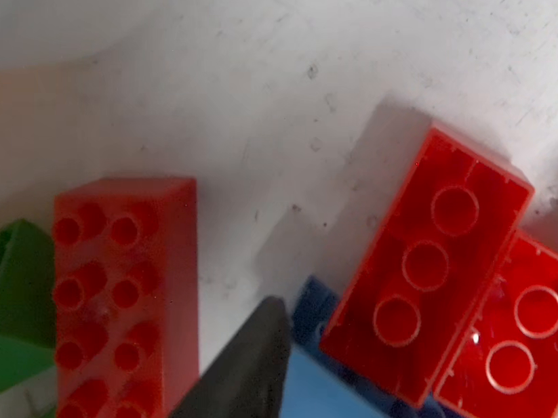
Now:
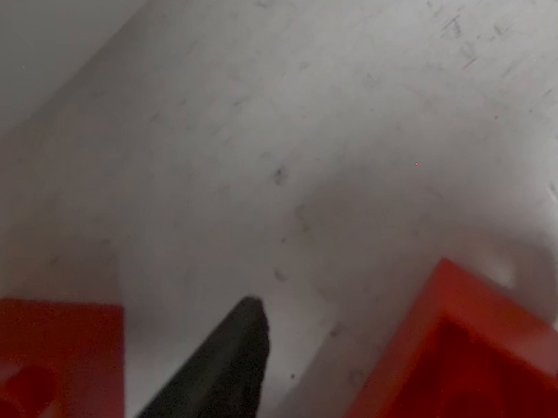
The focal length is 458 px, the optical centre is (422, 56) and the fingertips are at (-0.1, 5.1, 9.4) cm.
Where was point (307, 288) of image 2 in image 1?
[334, 155]
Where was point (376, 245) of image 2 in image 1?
[384, 119]
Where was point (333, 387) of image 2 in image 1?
[356, 229]
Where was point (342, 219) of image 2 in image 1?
[358, 102]
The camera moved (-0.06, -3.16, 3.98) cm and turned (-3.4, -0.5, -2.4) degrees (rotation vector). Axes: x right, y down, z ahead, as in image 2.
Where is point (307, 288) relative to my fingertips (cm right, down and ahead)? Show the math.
Match in image 1: (334, 155)
Lens distortion: small
Without the rotation = (334, 155) rotated by (3.4, 0.5, 2.4) degrees = (336, 123)
Disparity in y = 123 − 288 = -165 px
Pixels from centre = 123 − 56 = 67 px
Depth = (focal length × move down − pixels from centre × move ahead) / disparity = (458 × (-3.16) − 67 × 3.98) / (-165) = (-1447.28 − 266.66) / (-165) = -1713.94 / (-165) = 10.4 cm
Right of the camera ≈ -2.6 cm
Down from the camera ≈ 4.9 cm
Offset = (right, down, depth) − fingertips = (-2.6, 4.9, 10.4) − (-0.1, 5.1, 9.4) = (-2.5, -0.2, 1.0) cm
Would closing now pinch that exact spot? maybe
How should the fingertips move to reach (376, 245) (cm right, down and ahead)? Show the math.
Match in image 1: (384, 119)
Lens distortion: small
Without the rotation = (384, 119) rotated by (3.4, 0.5, 2.4) degrees = (386, 90)
Disparity in y = 90 − 245 = -155 px
Pixels from centre = 90 − 56 = 34 px
Depth = (focal length × move down − pixels from centre × move ahead) / disparity = (458 × (-3.16) − 34 × 3.98) / (-155) = (-1447.28 − 135.32) / (-155) = -1582.6 / (-155) = 10.2 cm
Right of the camera ≈ -1.0 cm
Down from the camera ≈ 3.9 cm
Offset = (right, down, depth) − fingertips = (-1.0, 3.9, 10.2) − (-0.1, 5.1, 9.4) = (-0.9, -1.2, 0.8) cm
Would closing now pinch that exact spot? maybe
